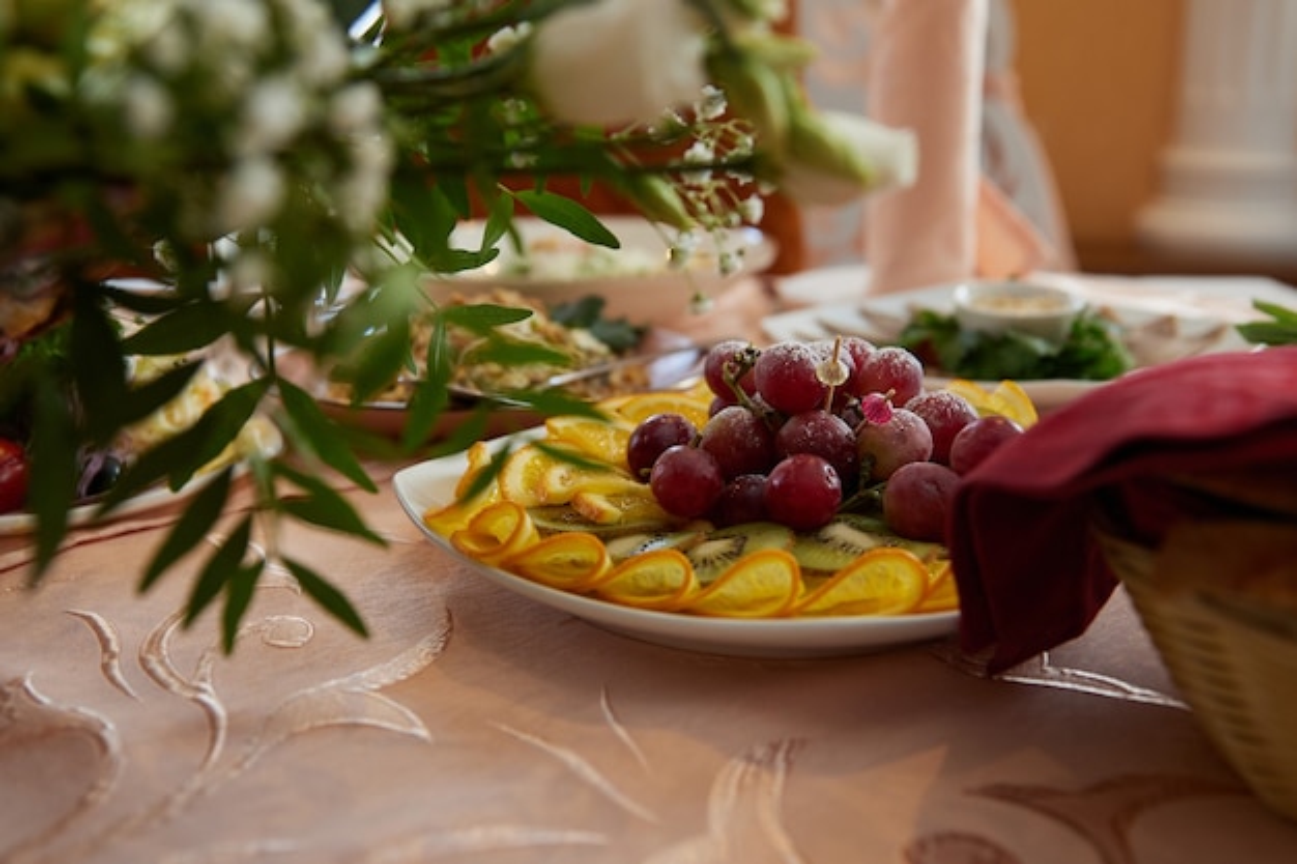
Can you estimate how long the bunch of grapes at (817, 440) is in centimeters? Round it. 17 centimeters
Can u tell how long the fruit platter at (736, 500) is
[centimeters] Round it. 27 centimeters
